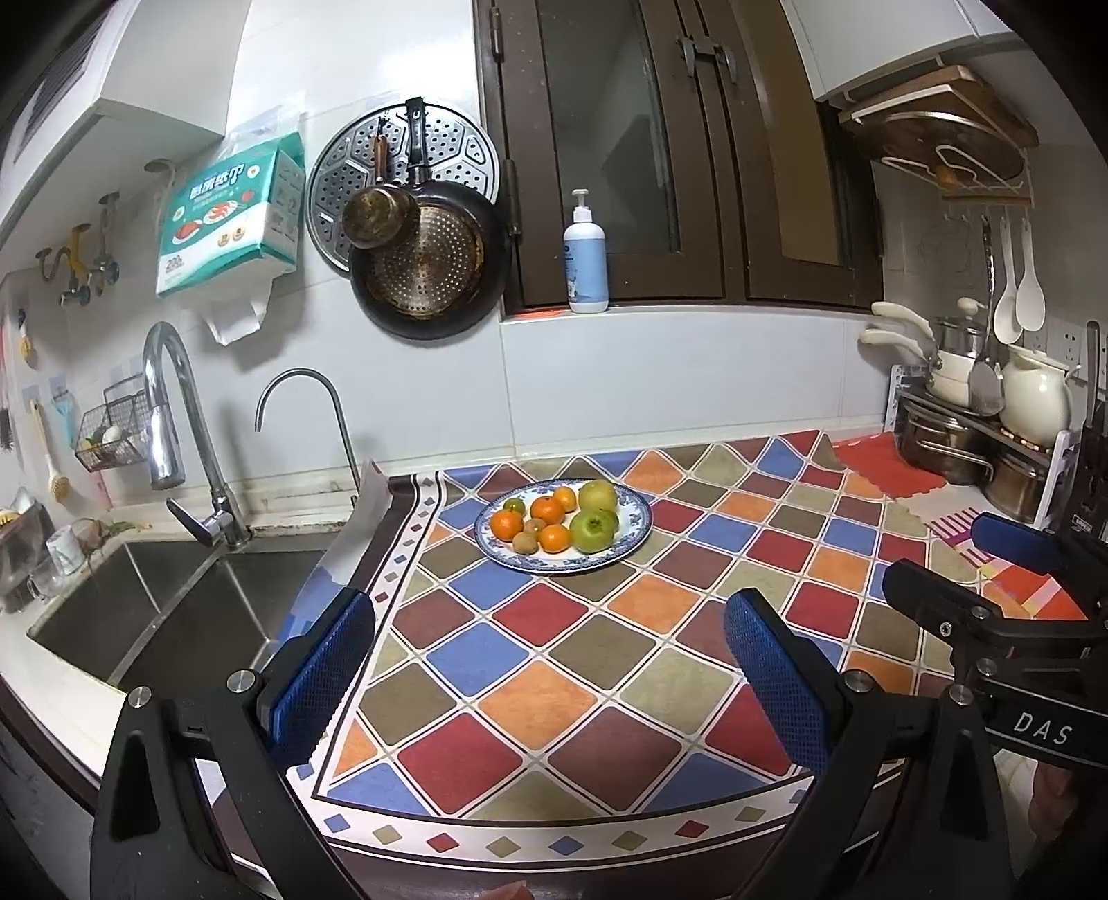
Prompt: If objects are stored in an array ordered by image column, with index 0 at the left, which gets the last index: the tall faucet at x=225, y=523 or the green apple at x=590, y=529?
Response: the green apple

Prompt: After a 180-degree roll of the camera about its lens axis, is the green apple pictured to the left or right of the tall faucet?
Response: left

